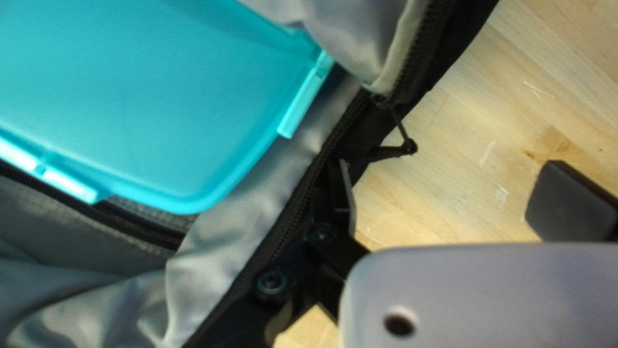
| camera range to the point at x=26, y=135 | 0.135 m. |
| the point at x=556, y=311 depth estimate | 0.064 m. |
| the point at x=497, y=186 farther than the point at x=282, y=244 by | 0.070 m. |
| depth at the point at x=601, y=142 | 0.251 m. |
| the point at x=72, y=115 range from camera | 0.139 m. |
